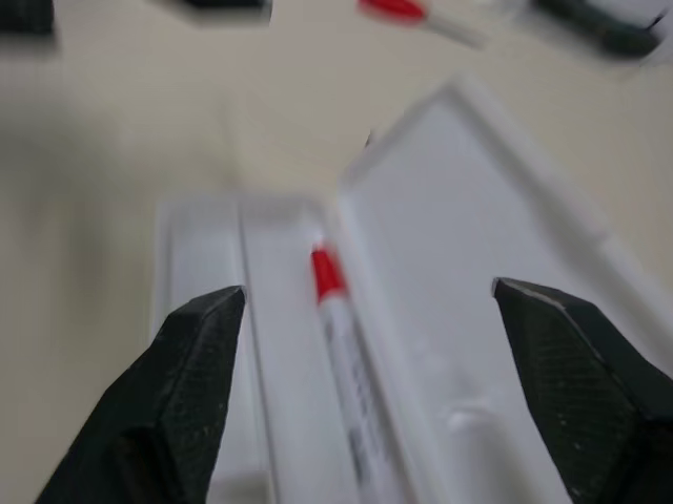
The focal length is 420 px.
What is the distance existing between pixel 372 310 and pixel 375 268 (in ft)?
0.07

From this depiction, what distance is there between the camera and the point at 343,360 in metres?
0.19

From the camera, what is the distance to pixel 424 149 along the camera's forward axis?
0.627 feet

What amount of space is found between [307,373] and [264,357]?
2.0 centimetres

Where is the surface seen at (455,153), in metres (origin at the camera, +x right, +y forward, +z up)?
(0.053, 0.175, 0.043)

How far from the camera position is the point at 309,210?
251mm

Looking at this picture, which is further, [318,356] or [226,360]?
[318,356]

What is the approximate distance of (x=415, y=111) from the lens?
0.20 m

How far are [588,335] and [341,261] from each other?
0.499ft

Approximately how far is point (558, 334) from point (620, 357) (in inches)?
0.45

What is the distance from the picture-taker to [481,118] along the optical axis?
0.17 meters

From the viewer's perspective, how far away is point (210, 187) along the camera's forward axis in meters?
0.25

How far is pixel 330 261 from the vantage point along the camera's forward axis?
0.22 metres

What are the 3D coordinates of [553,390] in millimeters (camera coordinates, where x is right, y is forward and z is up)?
(41, 76, -25)

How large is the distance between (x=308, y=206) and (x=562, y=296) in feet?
0.61

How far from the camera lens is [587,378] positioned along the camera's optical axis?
0.07m

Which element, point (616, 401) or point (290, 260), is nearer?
point (616, 401)

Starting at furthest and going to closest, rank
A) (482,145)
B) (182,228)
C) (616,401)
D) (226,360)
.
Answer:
(182,228), (482,145), (226,360), (616,401)

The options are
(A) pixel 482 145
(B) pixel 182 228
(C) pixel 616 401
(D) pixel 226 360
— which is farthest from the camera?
(B) pixel 182 228

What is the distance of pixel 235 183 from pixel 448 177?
136 millimetres

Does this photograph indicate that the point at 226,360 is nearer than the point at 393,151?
Yes

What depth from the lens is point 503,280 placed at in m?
0.10

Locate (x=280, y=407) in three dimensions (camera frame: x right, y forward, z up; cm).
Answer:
(-2.1, 17.1, -6.4)
